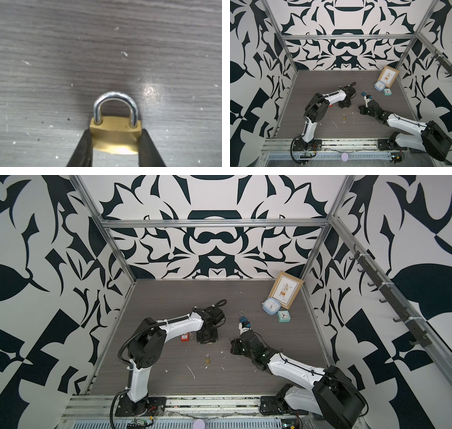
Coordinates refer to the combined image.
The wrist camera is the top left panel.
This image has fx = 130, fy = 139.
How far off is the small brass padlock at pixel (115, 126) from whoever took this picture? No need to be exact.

0.09m.

